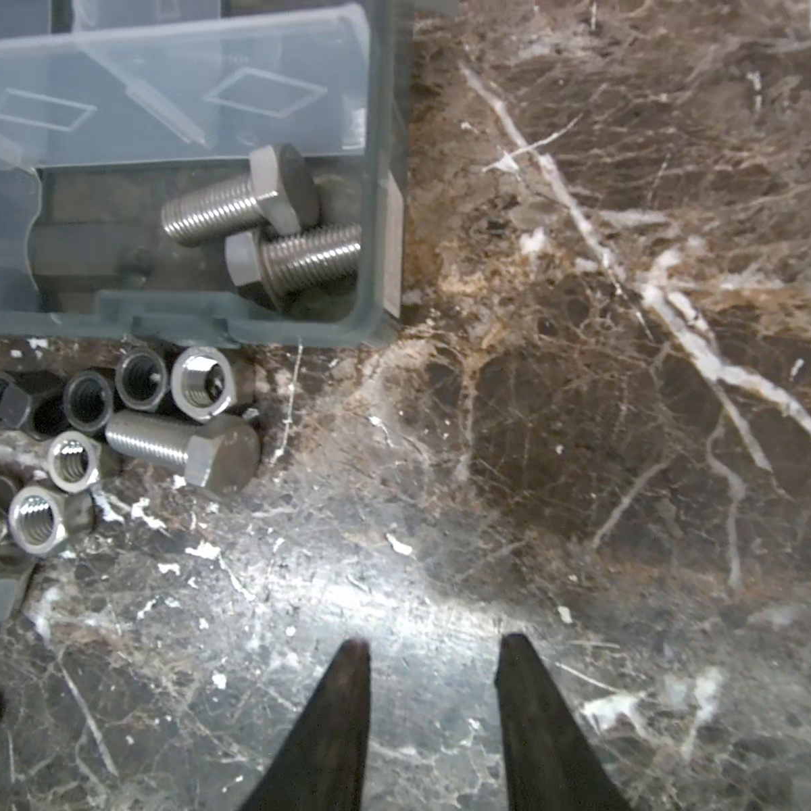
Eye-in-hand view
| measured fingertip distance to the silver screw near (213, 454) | 8.8 cm. |
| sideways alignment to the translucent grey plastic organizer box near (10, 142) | Left: 14.3 cm. |
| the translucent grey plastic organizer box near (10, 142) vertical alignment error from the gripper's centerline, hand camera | Up: 9.1 cm. |
